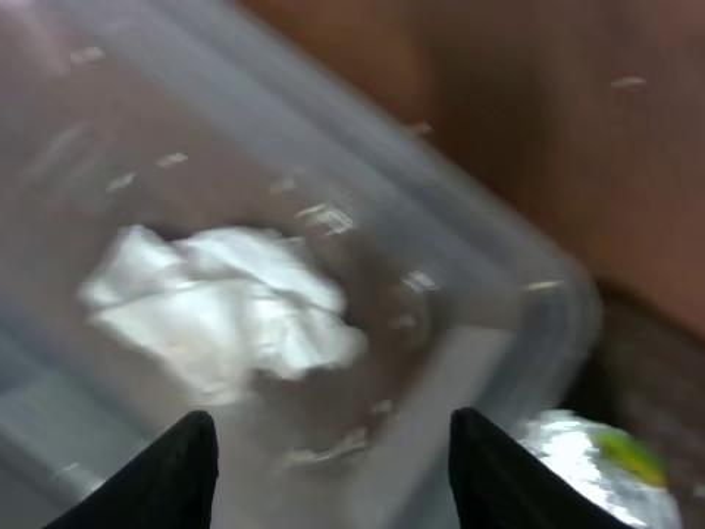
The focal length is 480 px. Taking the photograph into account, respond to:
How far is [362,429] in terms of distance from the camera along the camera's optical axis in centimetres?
22.6

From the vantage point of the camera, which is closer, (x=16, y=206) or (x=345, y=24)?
(x=16, y=206)

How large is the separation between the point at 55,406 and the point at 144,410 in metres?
0.039

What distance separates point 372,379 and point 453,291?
0.196ft

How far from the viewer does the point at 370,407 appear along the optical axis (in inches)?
8.96

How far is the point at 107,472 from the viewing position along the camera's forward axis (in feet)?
0.685

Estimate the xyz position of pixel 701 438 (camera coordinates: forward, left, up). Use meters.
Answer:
(0.248, -0.177, -0.089)

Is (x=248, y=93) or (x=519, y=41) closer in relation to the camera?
(x=248, y=93)

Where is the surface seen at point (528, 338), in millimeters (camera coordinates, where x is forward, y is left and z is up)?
(242, -88, -37)

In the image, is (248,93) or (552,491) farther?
(248,93)

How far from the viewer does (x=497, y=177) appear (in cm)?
25.3

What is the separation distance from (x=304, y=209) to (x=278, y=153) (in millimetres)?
31

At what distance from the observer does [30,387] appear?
0.683ft

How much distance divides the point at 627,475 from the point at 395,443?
0.313 ft

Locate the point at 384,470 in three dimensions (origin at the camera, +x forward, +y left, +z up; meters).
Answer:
(0.226, -0.015, -0.098)

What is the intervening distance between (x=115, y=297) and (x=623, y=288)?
9.87 inches

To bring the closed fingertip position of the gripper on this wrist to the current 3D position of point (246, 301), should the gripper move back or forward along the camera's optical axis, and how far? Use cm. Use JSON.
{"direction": "forward", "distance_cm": 10.8}

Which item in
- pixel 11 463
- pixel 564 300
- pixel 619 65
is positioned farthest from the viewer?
pixel 619 65

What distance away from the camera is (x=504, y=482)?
0.067m

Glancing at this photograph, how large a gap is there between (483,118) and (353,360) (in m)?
0.144

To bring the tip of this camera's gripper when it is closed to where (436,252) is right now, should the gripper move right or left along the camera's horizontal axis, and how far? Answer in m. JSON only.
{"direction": "right", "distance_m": 0.047}

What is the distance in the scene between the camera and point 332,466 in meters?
0.223

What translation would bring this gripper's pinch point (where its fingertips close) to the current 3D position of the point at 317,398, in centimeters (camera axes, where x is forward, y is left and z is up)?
(12.8, 1.1, -2.9)

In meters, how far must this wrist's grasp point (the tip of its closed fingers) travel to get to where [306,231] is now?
0.147

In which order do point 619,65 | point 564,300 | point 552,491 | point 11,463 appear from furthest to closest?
point 619,65 > point 564,300 > point 11,463 > point 552,491

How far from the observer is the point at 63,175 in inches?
8.65

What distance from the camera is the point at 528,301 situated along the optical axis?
24.5 cm
